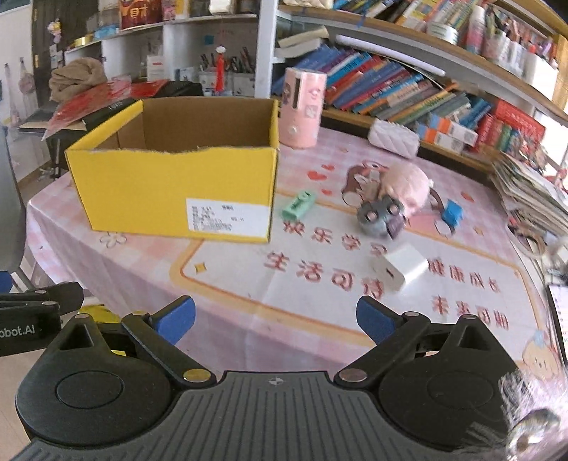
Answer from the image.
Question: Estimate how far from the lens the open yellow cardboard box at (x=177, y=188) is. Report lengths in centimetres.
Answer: Roughly 25 cm.

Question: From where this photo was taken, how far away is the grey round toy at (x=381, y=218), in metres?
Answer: It's about 0.30 m away.

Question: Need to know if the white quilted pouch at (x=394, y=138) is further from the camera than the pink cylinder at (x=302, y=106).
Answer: Yes.

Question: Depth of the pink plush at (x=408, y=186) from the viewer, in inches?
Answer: I'd say 13 in.

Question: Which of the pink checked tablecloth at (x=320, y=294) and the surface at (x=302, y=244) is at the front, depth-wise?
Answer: Pretty sure it's the pink checked tablecloth at (x=320, y=294).

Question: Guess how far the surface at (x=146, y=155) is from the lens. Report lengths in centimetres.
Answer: Approximately 23 cm.

